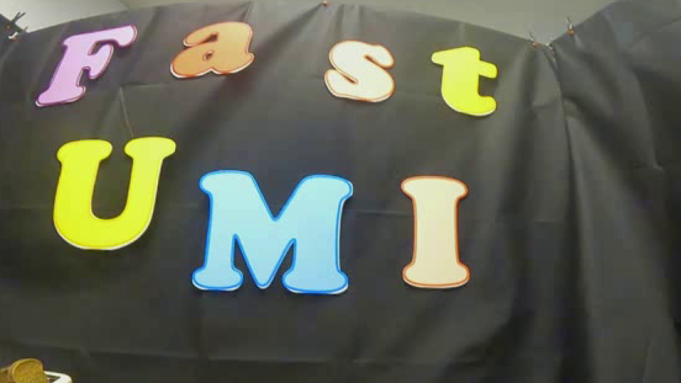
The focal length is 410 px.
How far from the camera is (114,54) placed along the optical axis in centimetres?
96.4

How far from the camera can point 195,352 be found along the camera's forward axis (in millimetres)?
761

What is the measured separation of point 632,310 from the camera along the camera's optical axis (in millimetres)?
670

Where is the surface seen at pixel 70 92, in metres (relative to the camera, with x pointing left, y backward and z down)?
(0.749, -0.905, -0.384)

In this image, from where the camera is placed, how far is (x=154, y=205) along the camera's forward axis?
857mm

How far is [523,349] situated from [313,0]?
1.322 m

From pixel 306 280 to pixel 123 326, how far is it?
1.472 feet

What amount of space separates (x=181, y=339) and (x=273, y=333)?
21.2cm

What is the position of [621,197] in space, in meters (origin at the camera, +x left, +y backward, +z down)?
(-0.698, -0.822, -0.034)

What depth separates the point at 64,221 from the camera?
0.793 metres

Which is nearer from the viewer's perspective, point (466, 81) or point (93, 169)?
point (93, 169)

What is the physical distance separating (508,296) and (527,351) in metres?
0.163

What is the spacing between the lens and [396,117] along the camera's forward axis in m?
1.011

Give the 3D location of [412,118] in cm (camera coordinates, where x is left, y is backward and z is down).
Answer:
(-18.3, -101.5, -22.3)

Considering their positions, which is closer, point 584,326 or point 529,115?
point 584,326

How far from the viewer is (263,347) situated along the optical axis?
0.780 metres

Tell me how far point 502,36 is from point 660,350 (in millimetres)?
1174

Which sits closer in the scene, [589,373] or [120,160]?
[589,373]

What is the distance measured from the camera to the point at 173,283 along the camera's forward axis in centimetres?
80.9

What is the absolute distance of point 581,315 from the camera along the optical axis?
77.1 cm

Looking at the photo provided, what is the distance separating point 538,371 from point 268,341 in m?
0.643
